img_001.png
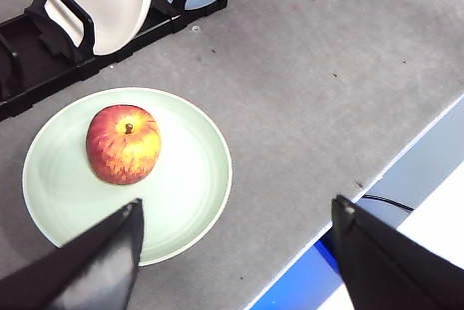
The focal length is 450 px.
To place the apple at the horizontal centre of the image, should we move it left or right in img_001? Right
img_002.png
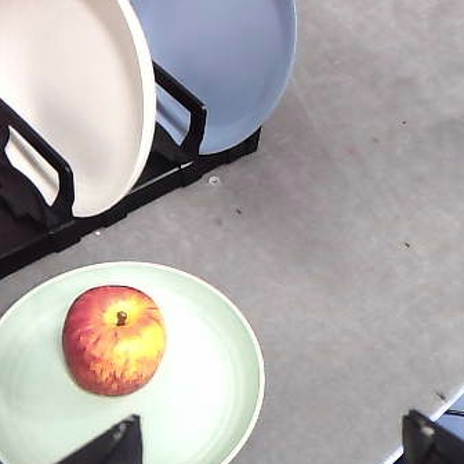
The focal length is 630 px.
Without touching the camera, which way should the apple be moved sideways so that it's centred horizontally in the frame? Right
